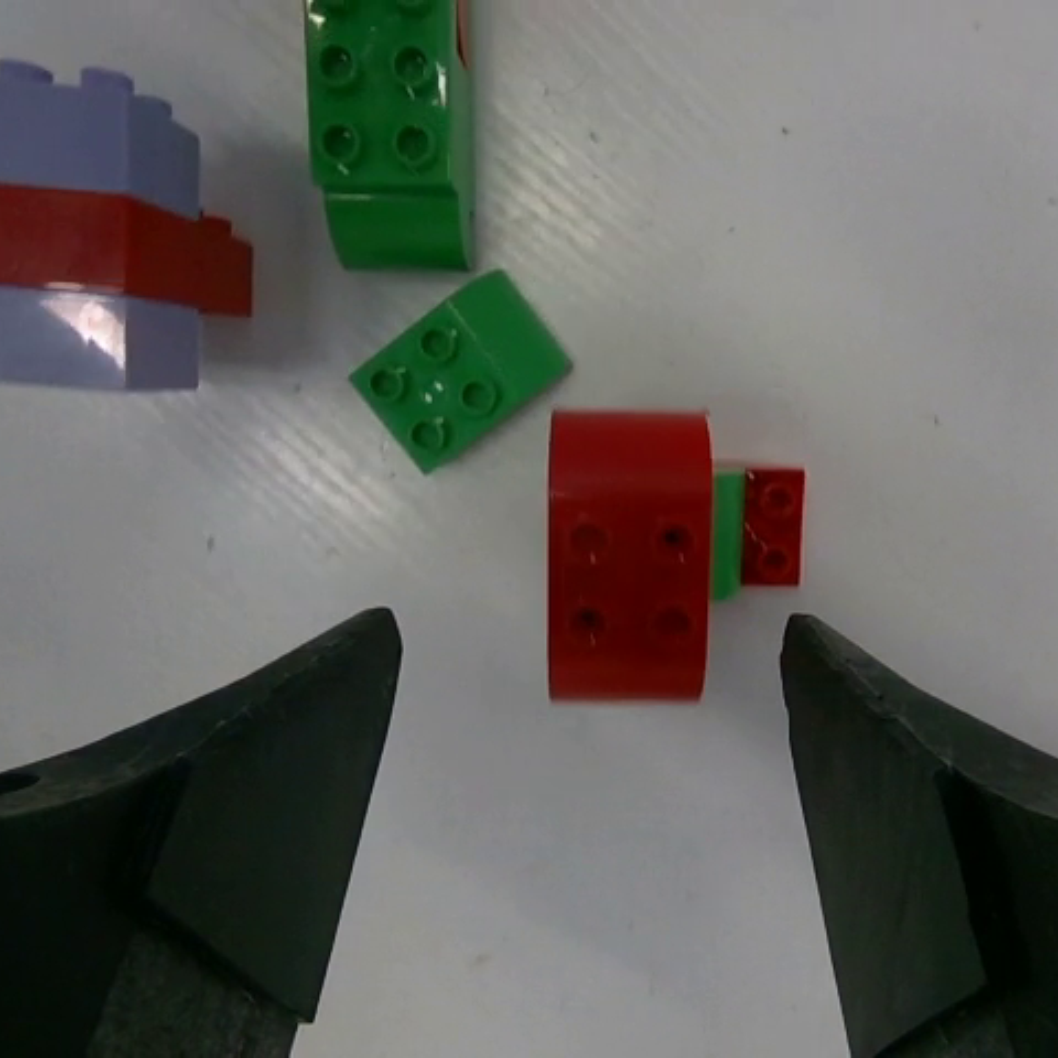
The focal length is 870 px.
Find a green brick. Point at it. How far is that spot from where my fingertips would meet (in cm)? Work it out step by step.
Where the fingertips would meet: pixel (585, 632), depth ~ 14.9 cm
Green brick: pixel (479, 358), depth ~ 21.4 cm
Ahead = object depth - fingertip depth = 21.4 - 14.9 = 6.5 cm
Right of the fingertips ~ -2.9 cm
Down from the fingertips ~ -5.9 cm
Straight-line distance = sqrt(ahead**2 + right**2 + down**2) = sqrt(6.5**2 + (-2.9)**2 + (-5.9)**2) = 9.2 cm
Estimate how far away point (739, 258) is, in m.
0.23
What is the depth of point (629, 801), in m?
0.25
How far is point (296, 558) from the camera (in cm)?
23.9
